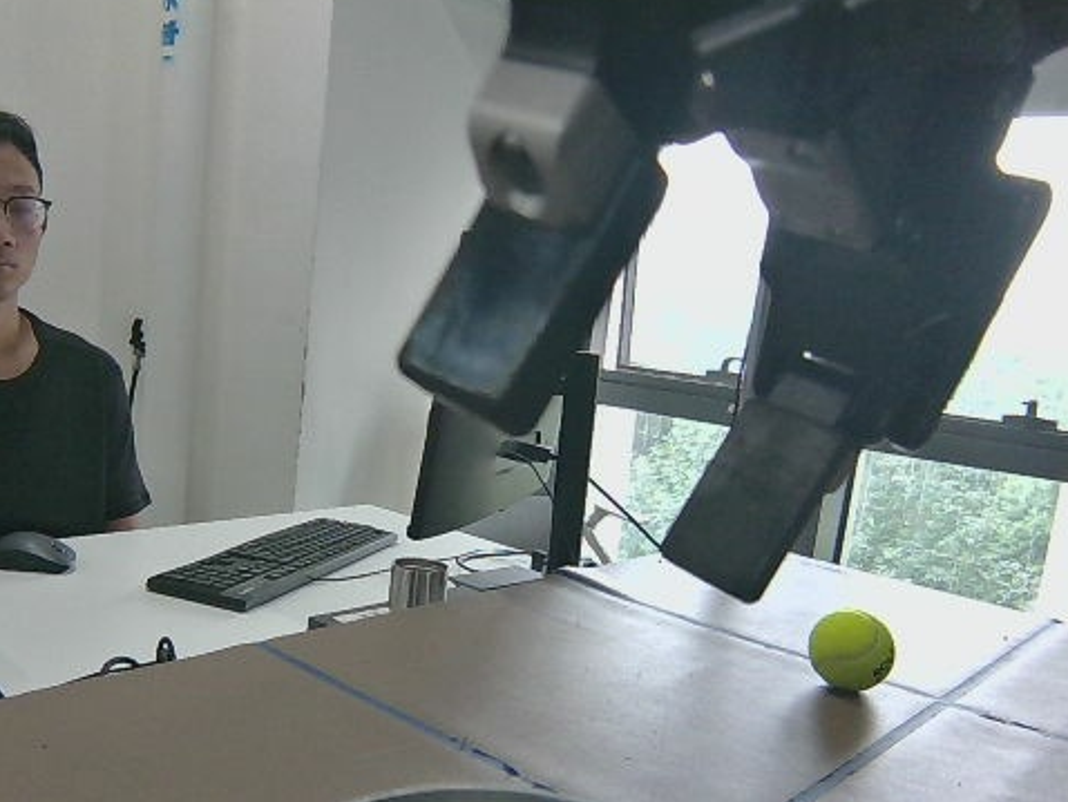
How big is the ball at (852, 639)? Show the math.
Physical size ≈ 6.5 cm
Edges: (852, 610), (852, 691)
Size in pixels = 691 - 610 = 81 px
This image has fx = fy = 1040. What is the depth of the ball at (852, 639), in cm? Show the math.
Depth = focal length · physical size / size in pixels = 1040 · 6.5 / 81 = 83.5 cm
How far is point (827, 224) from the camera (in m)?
0.231
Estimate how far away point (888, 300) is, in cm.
24.9
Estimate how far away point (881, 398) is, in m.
0.262
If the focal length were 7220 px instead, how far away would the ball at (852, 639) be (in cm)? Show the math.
Depth = focal length · physical size / size in pixels = 7220 · 6.5 / 81 = 579.4 cm
